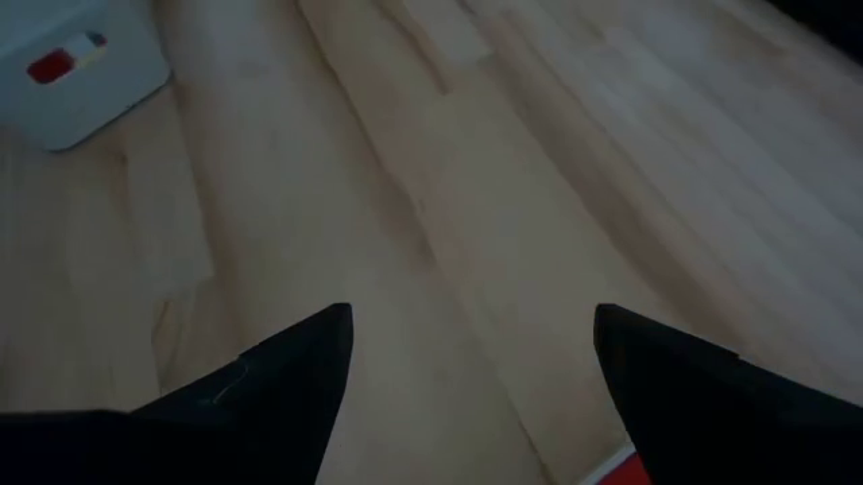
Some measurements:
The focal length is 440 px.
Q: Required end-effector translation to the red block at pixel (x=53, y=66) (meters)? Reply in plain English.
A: Along the gripper's own axes, the red block at pixel (x=53, y=66) is offset from the fingertips by 0.289 m left, 0.065 m up and 0.244 m forward.
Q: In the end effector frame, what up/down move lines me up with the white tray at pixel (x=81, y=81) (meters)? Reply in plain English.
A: The gripper's vertical error to the white tray at pixel (x=81, y=81), expressed in its own frame, is 0.055 m up.
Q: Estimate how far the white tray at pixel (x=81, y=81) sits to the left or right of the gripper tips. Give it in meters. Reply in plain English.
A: Centering the tool tip on the white tray at pixel (x=81, y=81) calls for a sideways translation of 0.283 m left.
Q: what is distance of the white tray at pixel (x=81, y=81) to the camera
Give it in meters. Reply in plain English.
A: The z-distance from the camera to the white tray at pixel (x=81, y=81) is 0.333 m.
